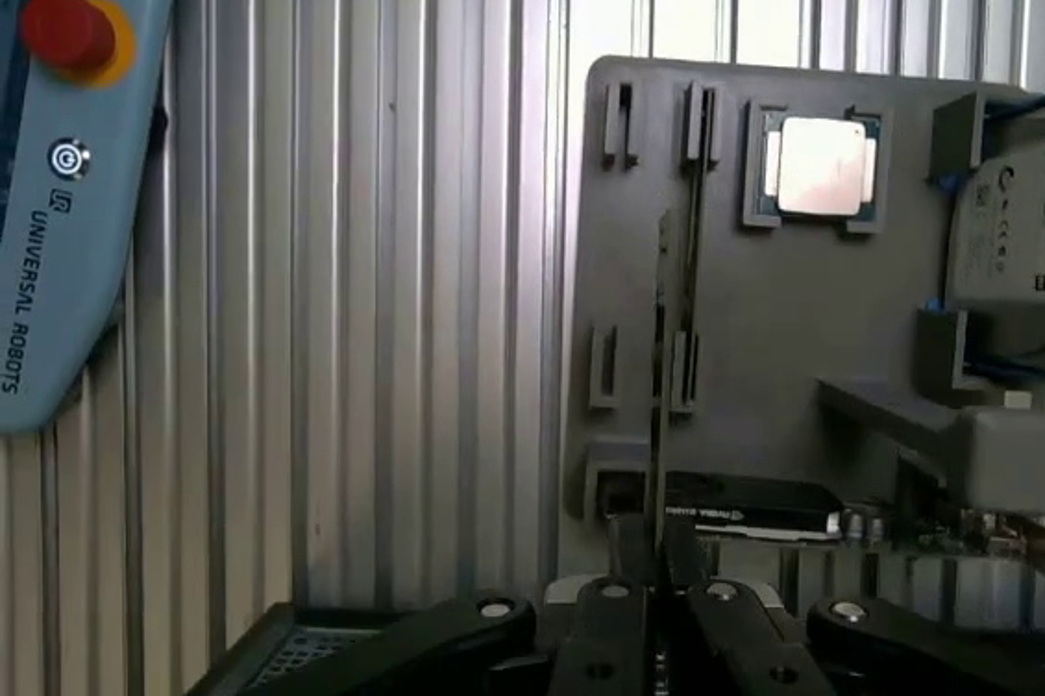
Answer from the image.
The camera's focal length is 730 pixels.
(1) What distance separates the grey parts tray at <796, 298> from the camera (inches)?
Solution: Approx. 13.3 inches.
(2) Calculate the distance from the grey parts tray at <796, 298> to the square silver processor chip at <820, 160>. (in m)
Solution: Approx. 0.063 meters.
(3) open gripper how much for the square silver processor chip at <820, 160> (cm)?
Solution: Approx. 4.8 centimeters.
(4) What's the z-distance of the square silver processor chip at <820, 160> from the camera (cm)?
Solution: Approx. 32.0 centimeters.
